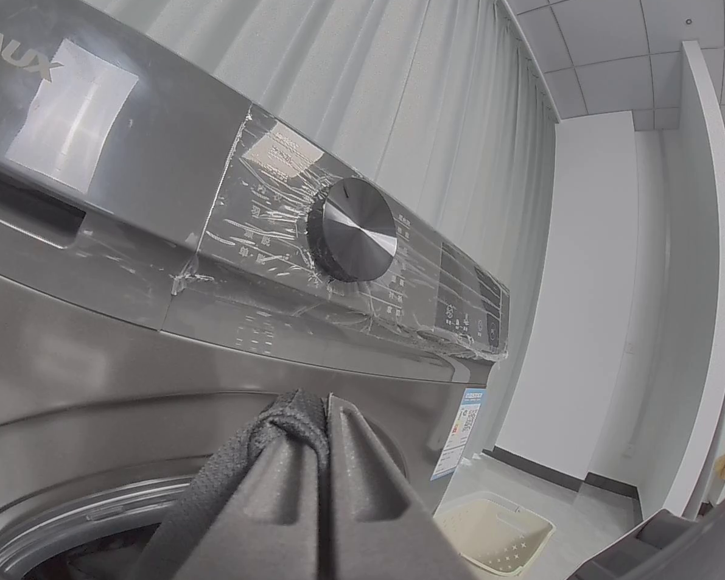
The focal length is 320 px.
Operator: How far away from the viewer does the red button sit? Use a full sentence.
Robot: I can't answer that: there isn't a red button in the photo.
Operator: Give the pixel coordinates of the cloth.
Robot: [268, 433]
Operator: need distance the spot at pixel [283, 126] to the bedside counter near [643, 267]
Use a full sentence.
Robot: I'd need a view that shows the bedside counter, and this one doesn't.
